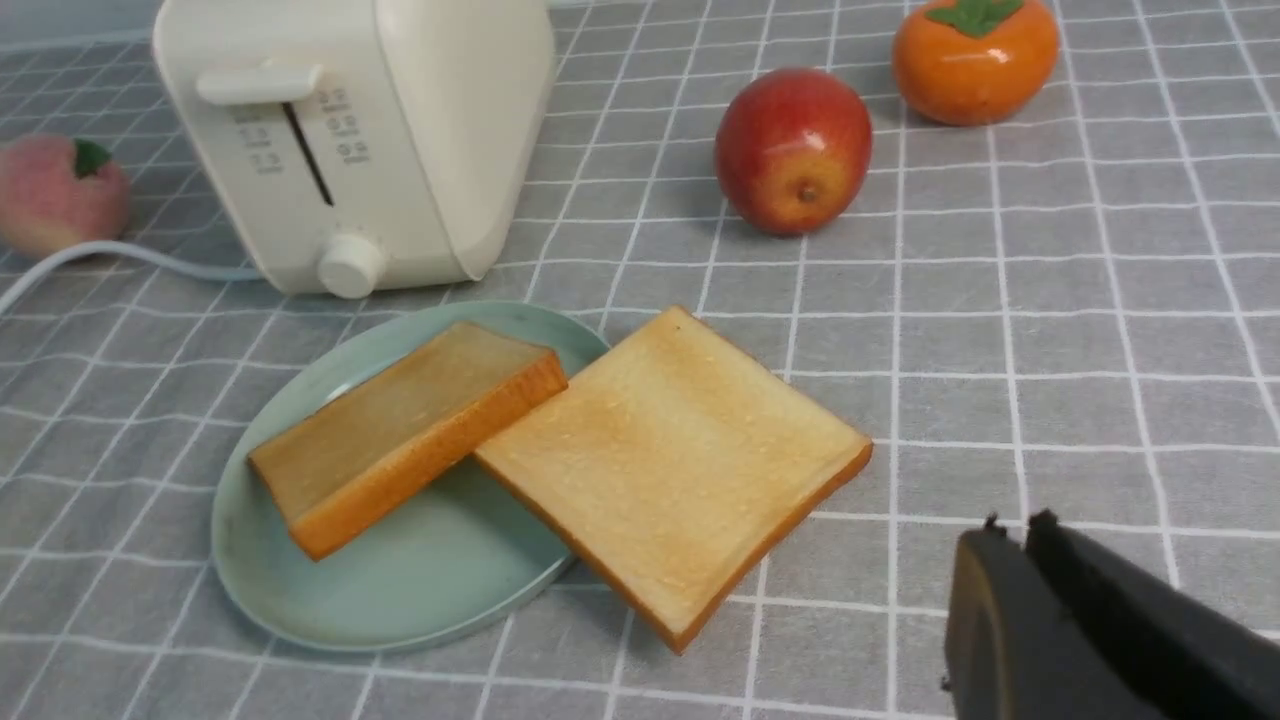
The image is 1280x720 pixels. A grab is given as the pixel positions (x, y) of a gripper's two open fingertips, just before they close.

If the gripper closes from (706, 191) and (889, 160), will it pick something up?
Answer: No

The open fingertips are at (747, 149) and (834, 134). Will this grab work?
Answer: No

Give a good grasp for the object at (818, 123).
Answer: [[704, 162], [882, 134]]

